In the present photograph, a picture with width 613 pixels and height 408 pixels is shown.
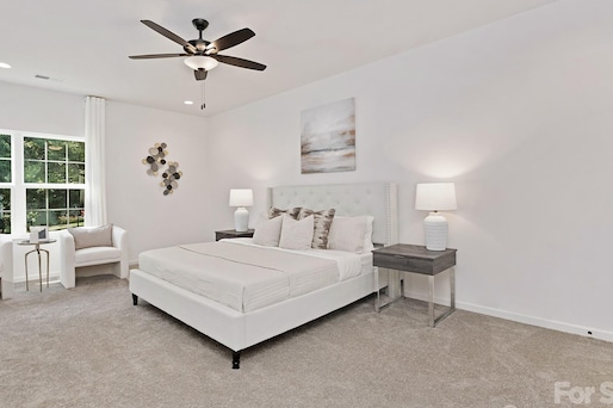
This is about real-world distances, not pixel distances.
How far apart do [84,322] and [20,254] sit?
2603 mm

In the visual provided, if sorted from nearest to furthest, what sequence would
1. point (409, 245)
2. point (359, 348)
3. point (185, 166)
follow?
point (359, 348), point (409, 245), point (185, 166)

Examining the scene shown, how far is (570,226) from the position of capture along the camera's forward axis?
2953 millimetres

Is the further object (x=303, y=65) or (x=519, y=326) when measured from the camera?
(x=303, y=65)

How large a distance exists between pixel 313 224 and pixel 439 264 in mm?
1451

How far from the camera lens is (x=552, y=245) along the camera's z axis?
3.04 metres

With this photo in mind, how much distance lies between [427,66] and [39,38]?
4.03m

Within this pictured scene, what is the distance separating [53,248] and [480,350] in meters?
5.69

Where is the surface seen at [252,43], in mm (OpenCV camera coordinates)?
(-577, -1696, 3507)

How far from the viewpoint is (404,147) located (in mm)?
3952

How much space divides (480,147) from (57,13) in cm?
407

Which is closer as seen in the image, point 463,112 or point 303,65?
point 463,112

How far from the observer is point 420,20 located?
316cm

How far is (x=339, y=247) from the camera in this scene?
153 inches

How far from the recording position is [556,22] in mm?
2957

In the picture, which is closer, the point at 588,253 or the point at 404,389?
the point at 404,389

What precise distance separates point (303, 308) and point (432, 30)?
2957mm

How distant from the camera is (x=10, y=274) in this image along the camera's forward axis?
12.7ft

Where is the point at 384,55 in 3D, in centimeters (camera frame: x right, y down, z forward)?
(91, -175, 395)

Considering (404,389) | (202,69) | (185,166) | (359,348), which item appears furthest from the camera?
(185,166)

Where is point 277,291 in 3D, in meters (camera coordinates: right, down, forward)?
(-0.24, 0.70, 2.71)

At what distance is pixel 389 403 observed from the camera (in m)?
2.00

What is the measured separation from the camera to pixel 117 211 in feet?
18.5
